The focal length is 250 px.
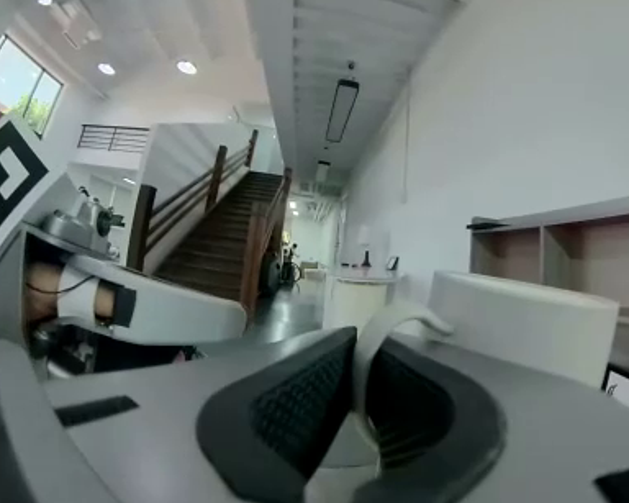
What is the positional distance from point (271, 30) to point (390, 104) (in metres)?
1.510

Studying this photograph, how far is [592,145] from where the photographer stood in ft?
1.199

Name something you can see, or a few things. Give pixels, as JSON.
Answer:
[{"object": "white cup", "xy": [526, 318]}]

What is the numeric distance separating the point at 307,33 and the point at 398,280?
86.55 inches

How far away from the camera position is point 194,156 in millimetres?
3684

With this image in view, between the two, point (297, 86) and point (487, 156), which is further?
point (297, 86)

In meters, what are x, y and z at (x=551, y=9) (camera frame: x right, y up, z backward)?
(0.805, 0.848, -0.359)

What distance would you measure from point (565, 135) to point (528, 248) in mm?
389

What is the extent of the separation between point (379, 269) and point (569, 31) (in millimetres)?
2011

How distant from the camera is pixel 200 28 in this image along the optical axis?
270.6 centimetres

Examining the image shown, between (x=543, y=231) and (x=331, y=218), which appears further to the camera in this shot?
(x=331, y=218)

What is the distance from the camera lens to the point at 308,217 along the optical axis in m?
4.859

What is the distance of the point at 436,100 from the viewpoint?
131.7 cm

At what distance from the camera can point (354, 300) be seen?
1.334 meters

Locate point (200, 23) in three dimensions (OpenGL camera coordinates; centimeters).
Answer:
(-182.3, 310.9, -260.7)

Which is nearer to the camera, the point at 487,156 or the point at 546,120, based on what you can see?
the point at 546,120

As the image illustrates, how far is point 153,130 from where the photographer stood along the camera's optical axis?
2.619 m

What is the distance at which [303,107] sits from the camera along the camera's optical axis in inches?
111.27
